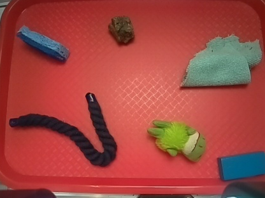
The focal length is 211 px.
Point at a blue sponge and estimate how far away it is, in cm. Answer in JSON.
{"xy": [42, 42], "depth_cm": 30.2}
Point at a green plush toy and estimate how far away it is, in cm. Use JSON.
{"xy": [177, 139], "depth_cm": 29.0}
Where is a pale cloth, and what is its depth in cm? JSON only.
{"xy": [221, 63], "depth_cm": 29.5}
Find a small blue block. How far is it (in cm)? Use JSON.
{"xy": [243, 165], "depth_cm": 28.7}
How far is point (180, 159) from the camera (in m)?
0.304
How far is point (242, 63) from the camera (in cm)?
29.6
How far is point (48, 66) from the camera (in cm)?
32.1
